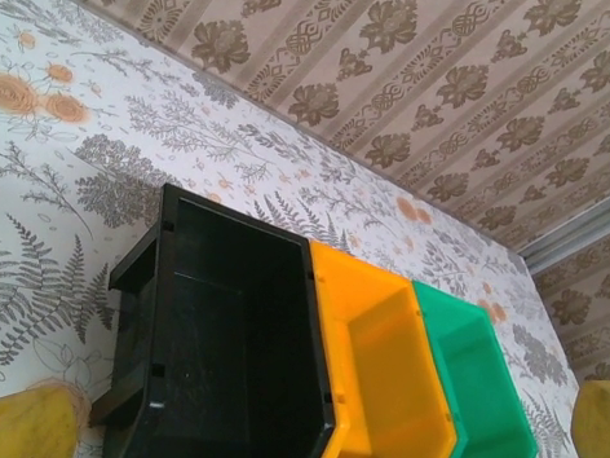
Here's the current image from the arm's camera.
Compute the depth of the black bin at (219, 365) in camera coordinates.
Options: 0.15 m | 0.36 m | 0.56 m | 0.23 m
0.36 m
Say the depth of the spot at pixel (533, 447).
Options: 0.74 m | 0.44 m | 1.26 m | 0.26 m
0.44 m
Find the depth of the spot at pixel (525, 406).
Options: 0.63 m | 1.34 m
0.63 m
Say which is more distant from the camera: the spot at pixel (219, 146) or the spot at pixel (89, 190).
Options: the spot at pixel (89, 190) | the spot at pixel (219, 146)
the spot at pixel (219, 146)
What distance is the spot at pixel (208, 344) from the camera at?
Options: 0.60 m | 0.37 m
0.37 m
